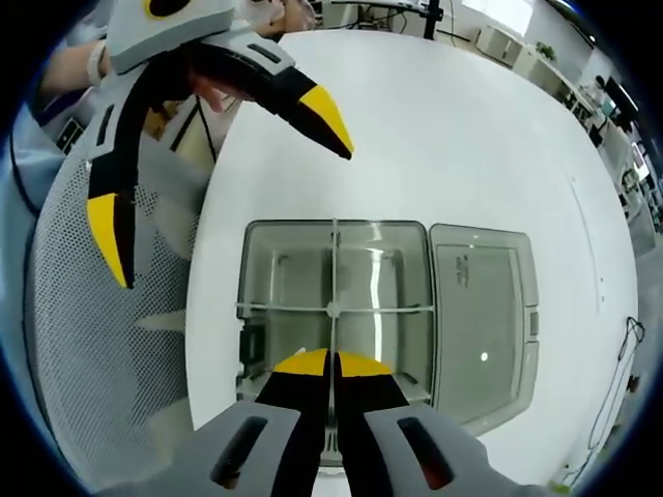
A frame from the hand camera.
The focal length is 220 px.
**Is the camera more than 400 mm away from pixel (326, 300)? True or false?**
false

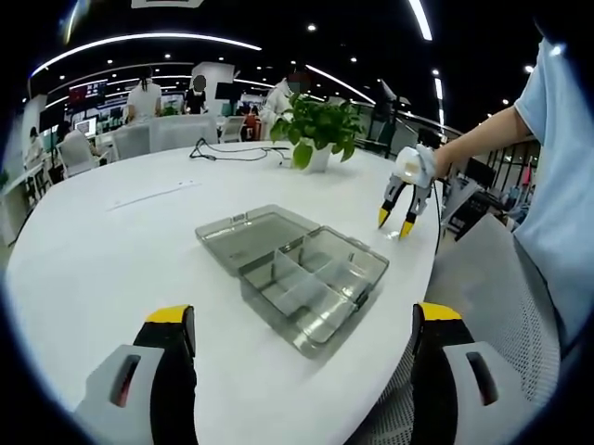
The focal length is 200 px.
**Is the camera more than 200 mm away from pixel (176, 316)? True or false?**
false

